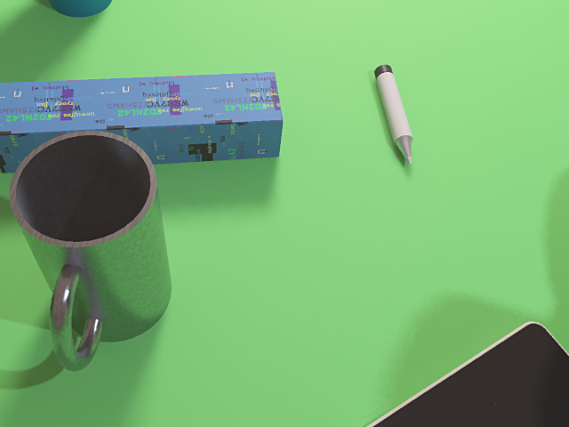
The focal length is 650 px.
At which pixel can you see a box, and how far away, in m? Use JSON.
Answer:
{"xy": [148, 116], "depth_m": 0.437}

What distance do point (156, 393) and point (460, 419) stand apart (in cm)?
17.6

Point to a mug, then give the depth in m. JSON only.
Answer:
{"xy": [88, 207], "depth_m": 0.384}

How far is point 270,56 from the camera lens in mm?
536

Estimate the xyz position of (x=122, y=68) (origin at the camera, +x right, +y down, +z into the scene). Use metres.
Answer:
(-0.129, -0.115, 0.516)

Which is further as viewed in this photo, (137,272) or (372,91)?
(372,91)

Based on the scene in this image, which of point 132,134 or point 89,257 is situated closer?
point 89,257

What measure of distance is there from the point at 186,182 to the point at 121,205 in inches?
3.18

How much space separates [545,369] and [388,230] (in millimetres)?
132

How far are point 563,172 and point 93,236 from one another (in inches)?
13.57

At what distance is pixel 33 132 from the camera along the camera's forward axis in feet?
1.385

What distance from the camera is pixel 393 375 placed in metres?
0.395

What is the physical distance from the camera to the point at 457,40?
0.565 meters

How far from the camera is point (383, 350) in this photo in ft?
1.322

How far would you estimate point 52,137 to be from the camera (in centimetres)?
42.7

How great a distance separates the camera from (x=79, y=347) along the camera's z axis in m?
0.354

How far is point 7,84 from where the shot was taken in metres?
0.443

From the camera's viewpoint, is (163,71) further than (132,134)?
Yes

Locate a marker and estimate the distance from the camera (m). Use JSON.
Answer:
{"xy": [394, 110], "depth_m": 0.495}

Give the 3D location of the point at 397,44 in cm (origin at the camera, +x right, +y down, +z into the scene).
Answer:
(9.7, -14.4, 55.6)
